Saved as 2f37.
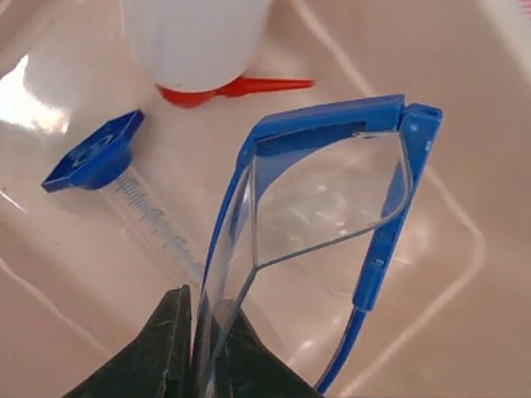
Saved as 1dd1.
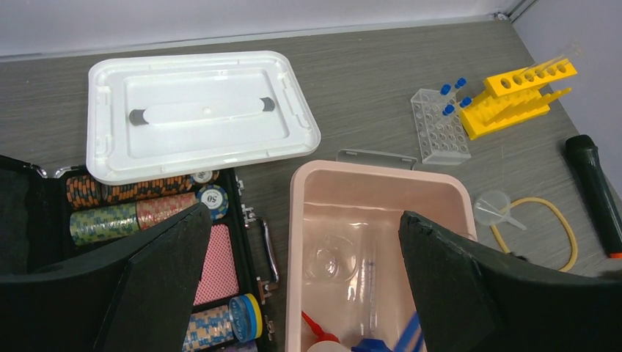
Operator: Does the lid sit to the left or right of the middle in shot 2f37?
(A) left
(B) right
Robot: (A) left
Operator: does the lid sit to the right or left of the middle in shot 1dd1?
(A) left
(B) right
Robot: (A) left
